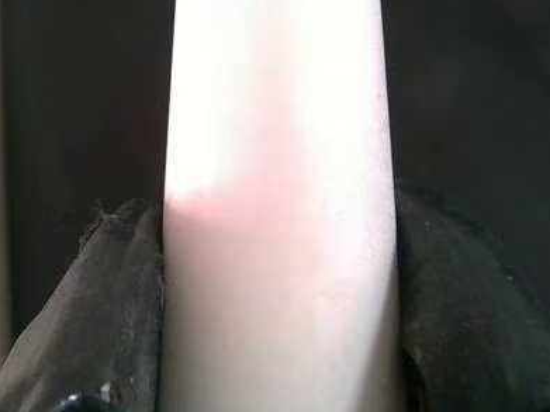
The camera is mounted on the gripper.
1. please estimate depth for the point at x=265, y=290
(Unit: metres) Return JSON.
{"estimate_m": 0.073}
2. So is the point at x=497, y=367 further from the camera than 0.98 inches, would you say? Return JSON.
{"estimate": true}
